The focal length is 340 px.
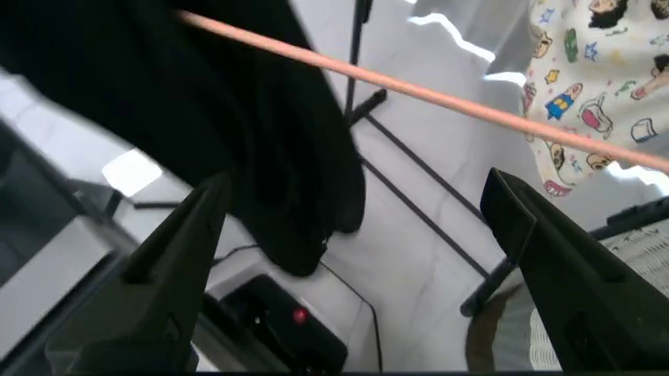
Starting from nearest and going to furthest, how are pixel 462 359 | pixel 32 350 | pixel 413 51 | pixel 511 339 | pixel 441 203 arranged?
pixel 32 350 → pixel 511 339 → pixel 462 359 → pixel 441 203 → pixel 413 51

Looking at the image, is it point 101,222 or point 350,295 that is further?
point 350,295

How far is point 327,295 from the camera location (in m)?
0.786

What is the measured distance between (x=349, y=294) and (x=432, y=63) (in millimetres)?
1015

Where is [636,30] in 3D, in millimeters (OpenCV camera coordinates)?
(366, -185, 398)

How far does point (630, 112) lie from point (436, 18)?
4.046ft

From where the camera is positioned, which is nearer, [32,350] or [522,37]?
[32,350]

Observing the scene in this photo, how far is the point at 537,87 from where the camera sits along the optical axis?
551 millimetres

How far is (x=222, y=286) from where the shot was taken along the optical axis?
2.543 ft

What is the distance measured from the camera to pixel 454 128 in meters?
1.246

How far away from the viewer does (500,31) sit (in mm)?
1296

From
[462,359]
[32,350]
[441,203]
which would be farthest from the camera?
[441,203]

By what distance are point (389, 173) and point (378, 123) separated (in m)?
0.199

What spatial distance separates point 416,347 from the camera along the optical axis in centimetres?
98.1

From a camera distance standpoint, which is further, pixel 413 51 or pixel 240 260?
pixel 413 51

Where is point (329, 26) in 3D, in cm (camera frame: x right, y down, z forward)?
(-0.3, -67.5, 142.4)

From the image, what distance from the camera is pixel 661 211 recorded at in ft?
1.824

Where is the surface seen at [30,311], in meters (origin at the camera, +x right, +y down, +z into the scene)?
(-0.261, 0.110, 0.290)

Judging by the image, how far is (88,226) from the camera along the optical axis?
1.028ft

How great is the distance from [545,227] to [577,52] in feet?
1.630

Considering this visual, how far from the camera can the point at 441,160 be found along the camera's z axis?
1200mm

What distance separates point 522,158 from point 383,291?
2.291 ft

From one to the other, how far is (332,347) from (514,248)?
714mm
